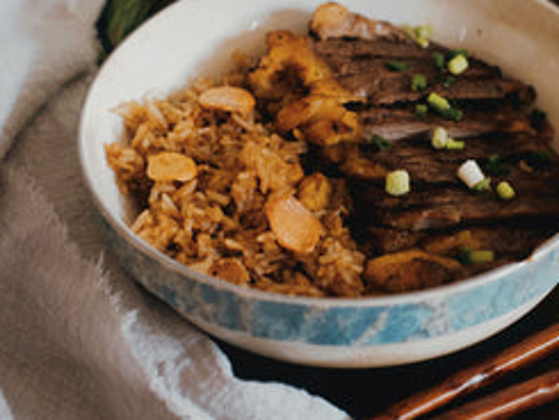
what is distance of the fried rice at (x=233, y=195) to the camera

45.8 cm

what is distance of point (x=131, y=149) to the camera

47.1 cm

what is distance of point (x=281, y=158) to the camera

46.9 cm

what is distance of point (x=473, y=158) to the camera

48.1 cm

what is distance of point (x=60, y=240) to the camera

47.1 cm

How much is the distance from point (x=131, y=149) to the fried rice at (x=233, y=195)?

3.9 cm

